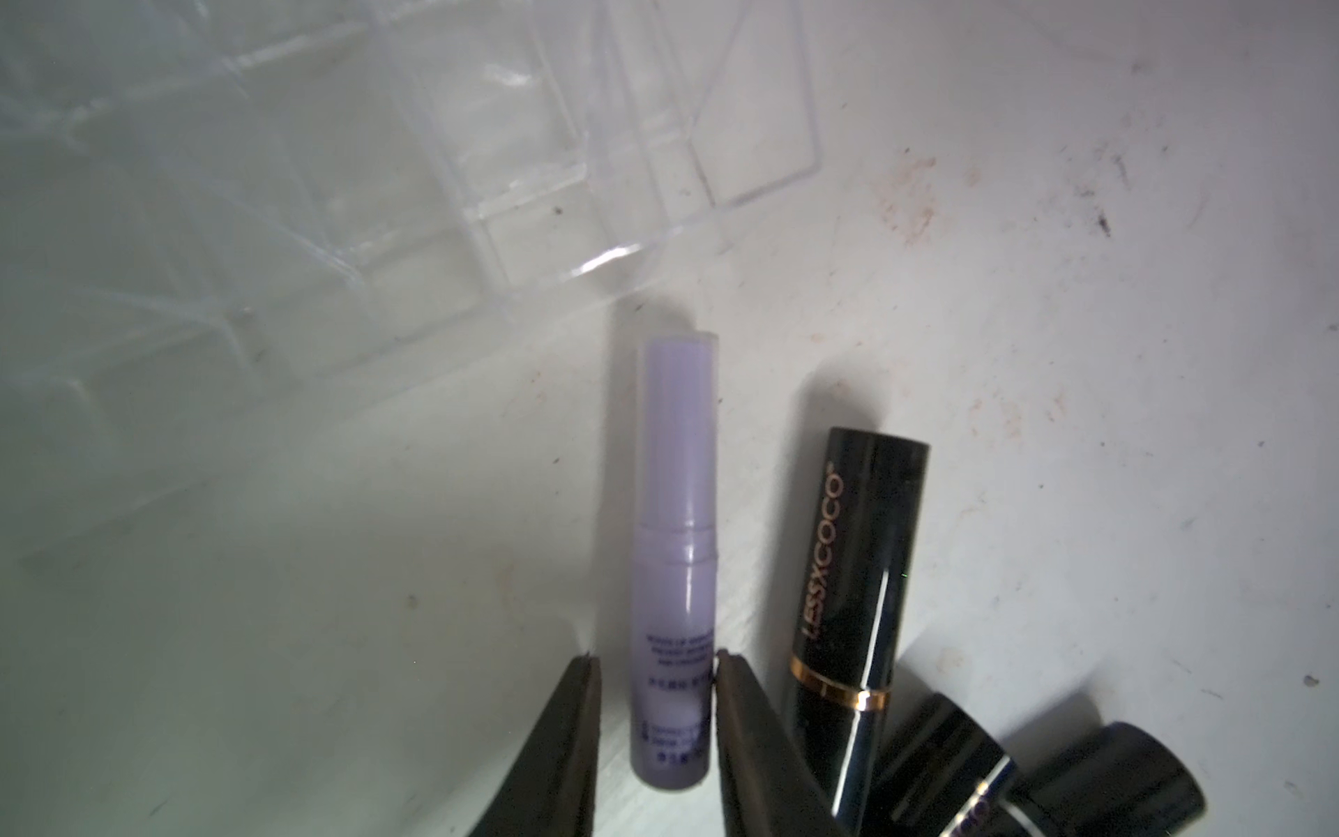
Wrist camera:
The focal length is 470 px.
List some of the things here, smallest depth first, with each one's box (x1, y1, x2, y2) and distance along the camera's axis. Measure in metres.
1. clear plastic organizer tray: [0, 0, 819, 554], 0.087 m
2. purple lip balm tube: [630, 333, 717, 790], 0.088 m
3. black lipstick tube: [783, 428, 929, 834], 0.094 m

